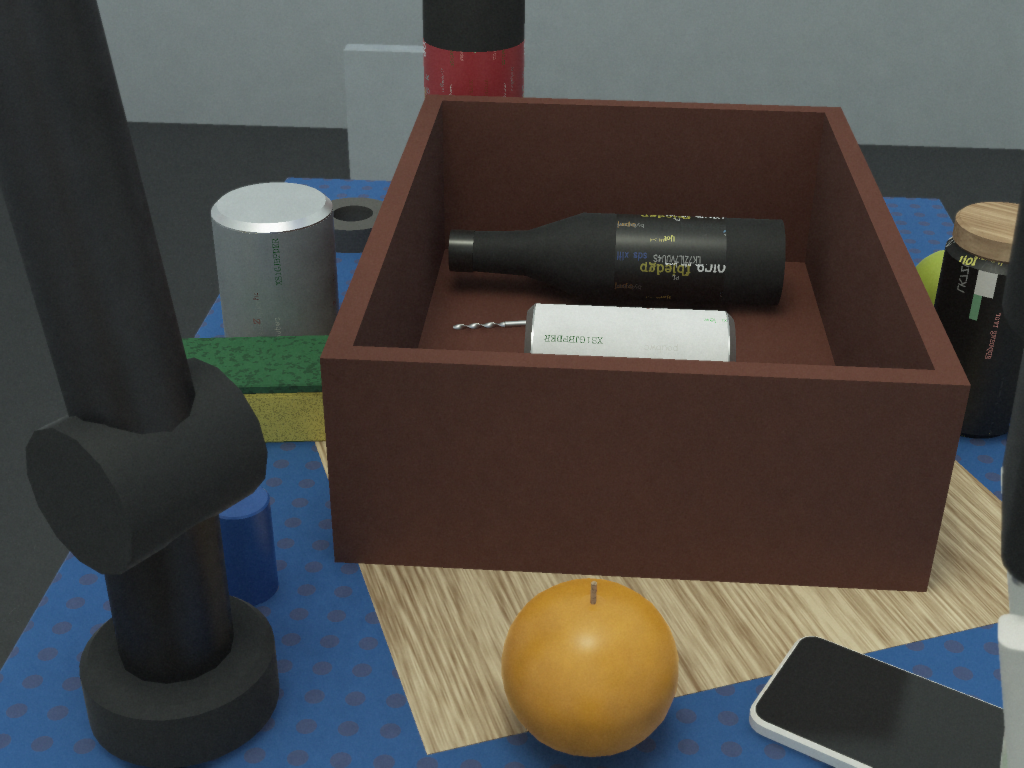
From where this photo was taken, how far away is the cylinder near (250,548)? The range from the camera to the cylinder near (250,548) is 62.6 centimetres.
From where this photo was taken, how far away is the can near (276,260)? The range from the camera to the can near (276,260) is 78.4 centimetres.
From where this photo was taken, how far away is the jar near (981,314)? The range from the camera to the jar near (981,314) is 74.0 centimetres.
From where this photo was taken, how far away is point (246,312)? The range from the camera to point (246,312) is 80.4 centimetres.
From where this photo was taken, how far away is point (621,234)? The range from the camera to point (621,234) is 89.7 centimetres.
